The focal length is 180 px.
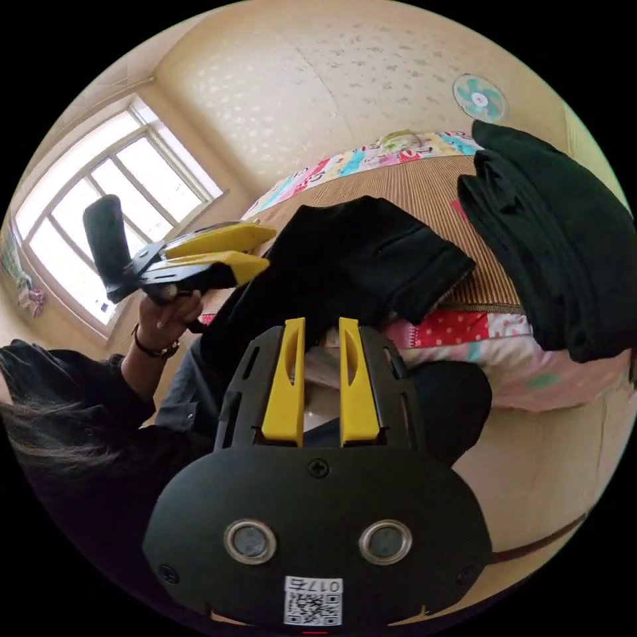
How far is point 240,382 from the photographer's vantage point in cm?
7.5

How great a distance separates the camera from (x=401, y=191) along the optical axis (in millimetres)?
412

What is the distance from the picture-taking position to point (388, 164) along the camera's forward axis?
1.898 feet

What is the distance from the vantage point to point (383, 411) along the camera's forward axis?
0.213 feet

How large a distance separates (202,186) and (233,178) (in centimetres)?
34.1

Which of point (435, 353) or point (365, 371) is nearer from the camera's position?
point (365, 371)

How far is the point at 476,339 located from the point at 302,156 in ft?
5.79

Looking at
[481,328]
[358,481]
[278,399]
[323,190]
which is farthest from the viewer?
[323,190]

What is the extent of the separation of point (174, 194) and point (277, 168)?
104.5 centimetres

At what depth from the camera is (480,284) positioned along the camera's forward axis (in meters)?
0.20

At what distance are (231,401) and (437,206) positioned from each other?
49.2 centimetres

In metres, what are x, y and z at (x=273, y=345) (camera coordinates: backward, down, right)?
(-0.094, 0.011, -0.024)

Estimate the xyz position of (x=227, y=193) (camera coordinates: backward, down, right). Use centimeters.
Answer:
(-149.5, -134.5, -94.4)

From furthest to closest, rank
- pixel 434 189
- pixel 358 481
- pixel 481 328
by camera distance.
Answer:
pixel 434 189, pixel 481 328, pixel 358 481

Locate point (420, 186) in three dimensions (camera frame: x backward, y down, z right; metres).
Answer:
(-0.390, -0.384, 0.280)

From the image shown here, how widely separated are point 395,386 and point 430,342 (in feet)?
0.57

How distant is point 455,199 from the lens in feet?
1.01

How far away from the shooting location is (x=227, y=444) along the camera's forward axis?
0.176 feet

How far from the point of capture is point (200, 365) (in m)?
0.41

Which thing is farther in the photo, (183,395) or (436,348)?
(183,395)

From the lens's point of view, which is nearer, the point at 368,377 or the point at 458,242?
the point at 368,377

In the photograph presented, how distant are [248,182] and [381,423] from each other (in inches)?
88.14

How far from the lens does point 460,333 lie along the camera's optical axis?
191mm
